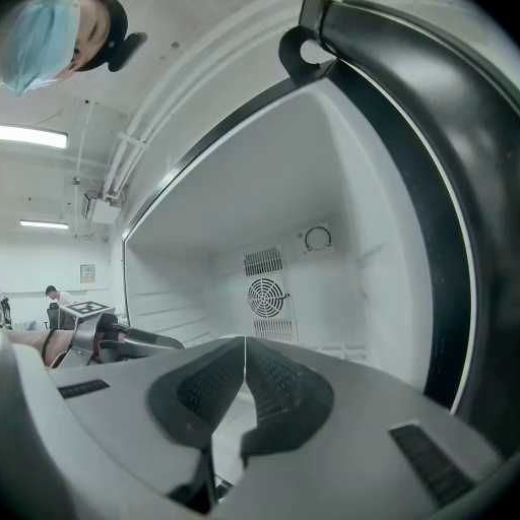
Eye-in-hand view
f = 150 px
1. Could you tell me the width of the fan vent?
8.2 centimetres or so.
